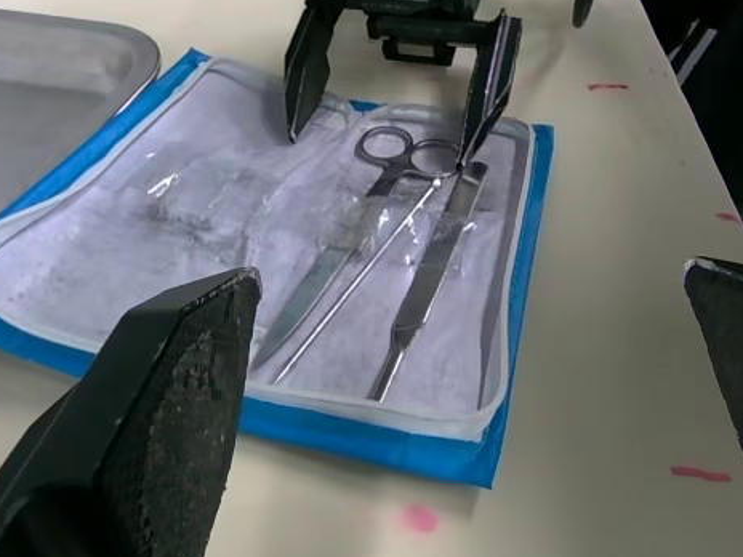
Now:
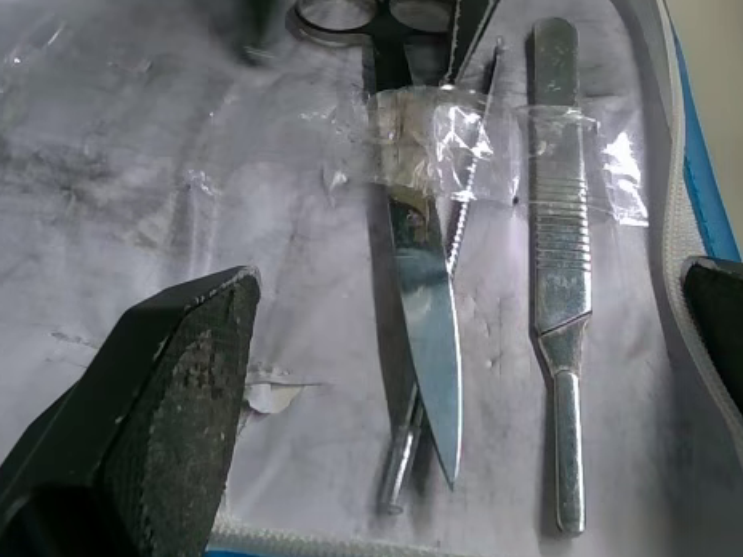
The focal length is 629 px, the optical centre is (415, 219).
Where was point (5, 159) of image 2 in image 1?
[165, 219]
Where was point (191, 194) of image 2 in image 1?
[248, 241]
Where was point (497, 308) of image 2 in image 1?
[384, 312]
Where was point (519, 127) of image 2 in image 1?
[430, 223]
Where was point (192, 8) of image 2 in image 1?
[271, 135]
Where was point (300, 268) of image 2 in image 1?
[294, 282]
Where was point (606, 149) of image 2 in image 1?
[472, 242]
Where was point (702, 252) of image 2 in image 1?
[499, 301]
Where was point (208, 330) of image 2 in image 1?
on the gripper
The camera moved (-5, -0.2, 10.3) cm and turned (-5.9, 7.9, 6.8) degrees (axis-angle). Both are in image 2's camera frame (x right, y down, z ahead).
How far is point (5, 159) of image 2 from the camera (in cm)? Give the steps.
Same point in image 1: (165, 219)
Lens distortion: too large to triangulate
Depth ≈ 11.1 cm
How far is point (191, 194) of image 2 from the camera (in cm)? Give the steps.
Same point in image 1: (248, 241)
Lens distortion: small
With the camera's turn undone = (248, 241) rotated by (5.9, -7.9, -6.8) degrees = (151, 202)
Disparity in x = 151 − 191 = -40 px
Pixels from centre = 151 − 415 = -264 px
Depth = (focal length × move right − pixels from centre × move ahead) ÷ disparity = (629 × (-5) − (-264) × 10.3) ÷ (-40) = (-3145 − (-2719.2)) ÷ (-40) = -425.8 ÷ (-40) = 10.6 cm
